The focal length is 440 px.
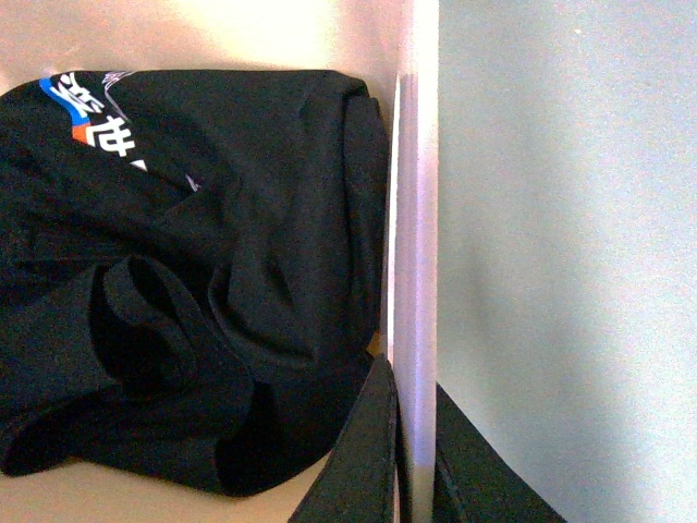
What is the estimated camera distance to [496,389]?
29.9 centimetres

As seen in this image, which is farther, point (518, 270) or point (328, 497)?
point (518, 270)

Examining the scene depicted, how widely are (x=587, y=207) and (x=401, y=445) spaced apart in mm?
293

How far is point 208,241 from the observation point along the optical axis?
0.252 metres

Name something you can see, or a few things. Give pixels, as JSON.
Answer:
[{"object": "wall", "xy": [416, 241]}]

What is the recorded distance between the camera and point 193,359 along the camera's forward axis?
0.249 m

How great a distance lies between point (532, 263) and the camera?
1.010ft

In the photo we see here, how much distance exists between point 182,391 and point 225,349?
0.044 meters

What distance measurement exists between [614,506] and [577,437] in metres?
0.047

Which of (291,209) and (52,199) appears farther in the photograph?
(52,199)

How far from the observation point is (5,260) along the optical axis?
0.892ft

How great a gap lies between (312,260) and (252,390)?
90 mm

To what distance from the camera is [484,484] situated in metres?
0.063

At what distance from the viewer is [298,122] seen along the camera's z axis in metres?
0.215

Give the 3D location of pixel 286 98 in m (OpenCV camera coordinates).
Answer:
(-0.031, -0.085, 0.218)

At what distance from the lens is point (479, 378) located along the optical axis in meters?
0.301

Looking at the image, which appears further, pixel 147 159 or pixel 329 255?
pixel 147 159

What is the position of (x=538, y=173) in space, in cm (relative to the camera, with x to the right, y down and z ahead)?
(14.0, -6.9, 31.9)
